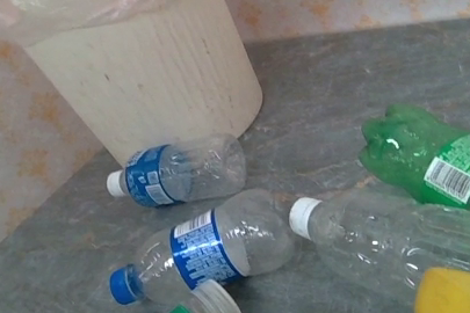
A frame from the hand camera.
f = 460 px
Left or right: which way must the jaws travel to line up with the round blue cap near (122,284)? Answer: Left
quick check: the green bottle left or right of the tool tip Answer: Right
how far away is the green bottle from the camera in this shot
Measure in centimeters. Answer: 28.8 centimeters
